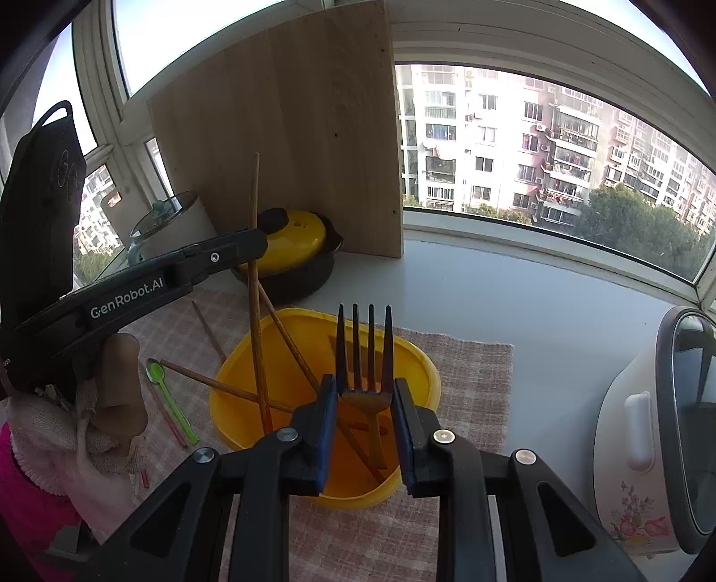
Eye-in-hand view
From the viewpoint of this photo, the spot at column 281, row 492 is fifty-eight millimetres away.
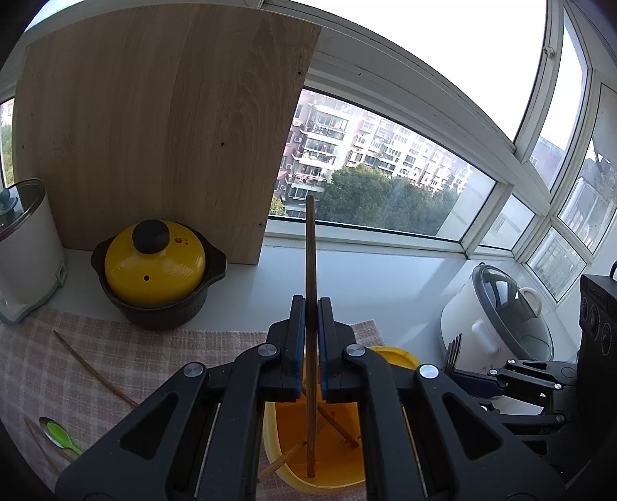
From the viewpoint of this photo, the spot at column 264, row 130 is three hundred one millimetres away.
